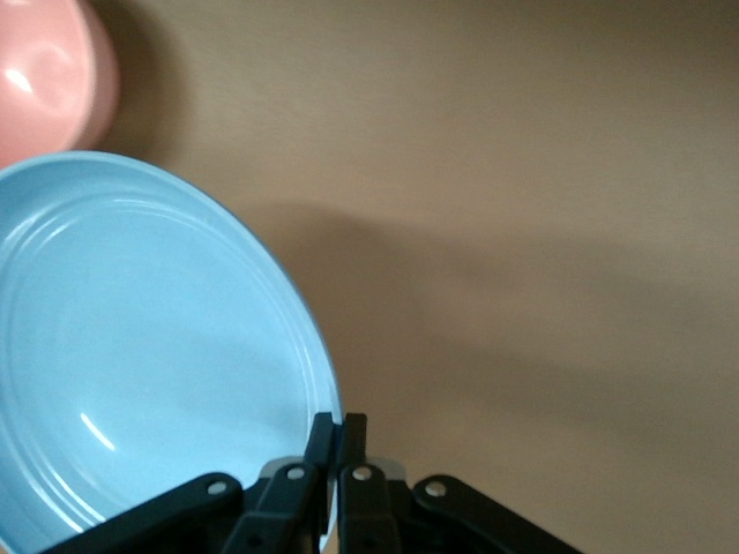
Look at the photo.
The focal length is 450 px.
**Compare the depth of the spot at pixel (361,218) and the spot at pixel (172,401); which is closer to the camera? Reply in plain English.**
The spot at pixel (172,401), by the look of it.

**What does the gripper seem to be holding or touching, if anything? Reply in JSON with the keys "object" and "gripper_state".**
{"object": "the rim of the blue plate", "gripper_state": "closed or nearly closed"}

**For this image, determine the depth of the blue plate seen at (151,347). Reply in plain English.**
Approximately 18.4cm.

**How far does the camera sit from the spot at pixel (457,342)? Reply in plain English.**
I'd estimate 32.0cm.

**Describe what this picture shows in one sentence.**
A black robot gripper is at the edge of a shiny light blue plate on a plain beige surface, with part of a pink dish in the top left corner.

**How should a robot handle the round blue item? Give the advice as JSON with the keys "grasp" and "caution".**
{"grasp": "pinch it by the rim and keep it level", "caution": "the surface looks smooth and glossy, so grip firmly but gently and avoid bumping the pink dish beside it"}

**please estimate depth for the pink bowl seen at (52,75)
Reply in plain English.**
The depth is 29.9cm.

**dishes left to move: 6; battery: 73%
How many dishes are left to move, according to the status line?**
There are 6 dishes left to move.

